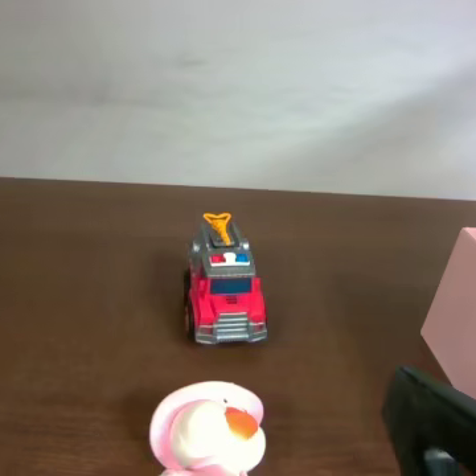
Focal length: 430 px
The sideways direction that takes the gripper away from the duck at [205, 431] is left.
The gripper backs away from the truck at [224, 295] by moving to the left.
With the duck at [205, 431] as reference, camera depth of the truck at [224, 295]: farther.
